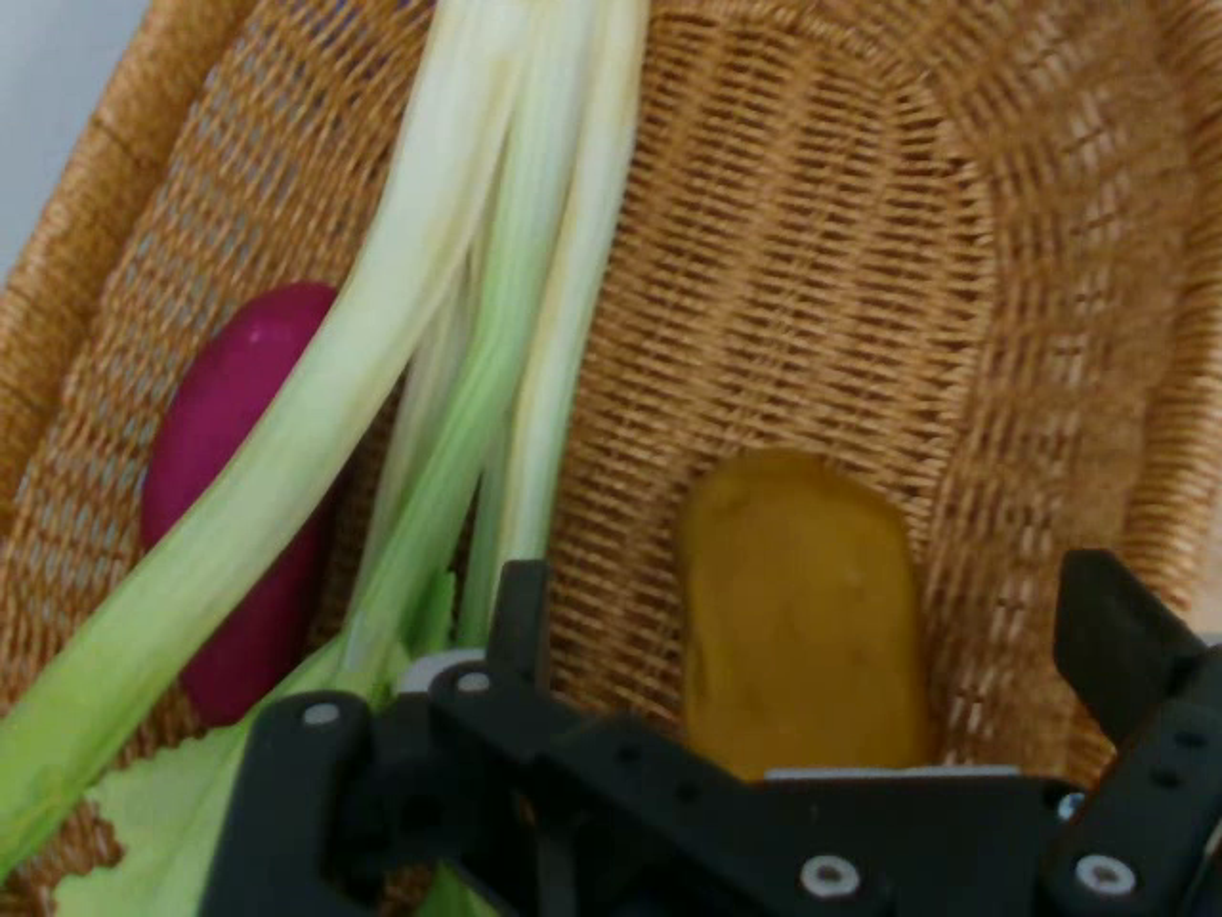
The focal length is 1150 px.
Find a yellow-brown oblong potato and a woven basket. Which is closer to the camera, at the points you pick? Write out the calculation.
Yellow-brown oblong potato: pixel (804, 673), depth: about 23.5 cm
Woven basket: pixel (919, 256), depth: about 31.2 cm
Compare the depths: 23.5 < 31.2
Answer: yellow-brown oblong potato
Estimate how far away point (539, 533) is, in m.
0.28
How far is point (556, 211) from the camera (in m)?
0.30
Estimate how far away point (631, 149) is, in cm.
31.7
